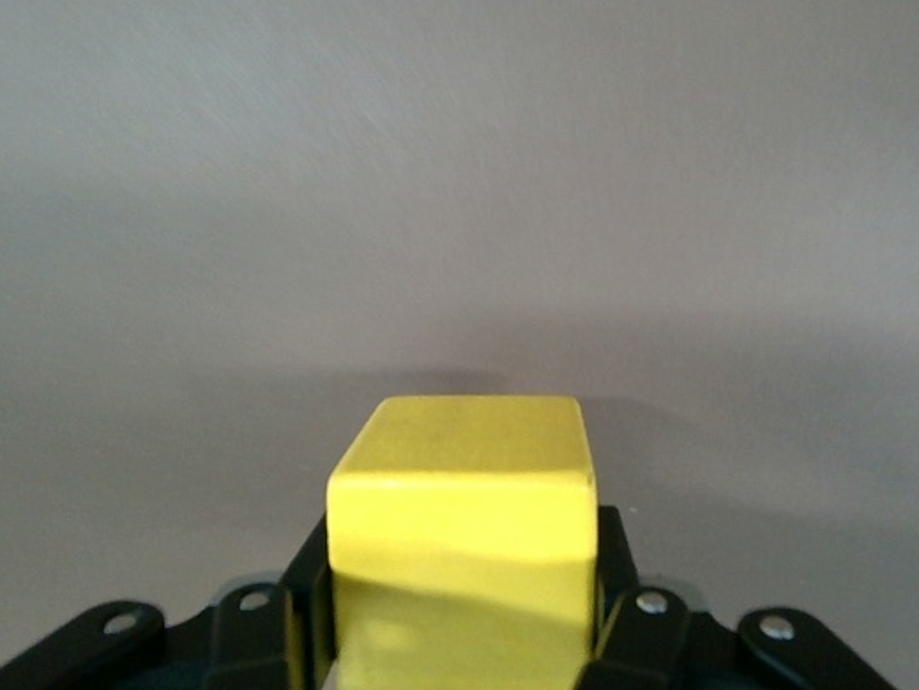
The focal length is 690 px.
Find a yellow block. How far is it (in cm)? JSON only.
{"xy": [463, 522], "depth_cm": 12.6}
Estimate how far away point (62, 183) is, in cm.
20.0
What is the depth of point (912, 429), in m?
0.202
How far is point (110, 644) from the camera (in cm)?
10.2
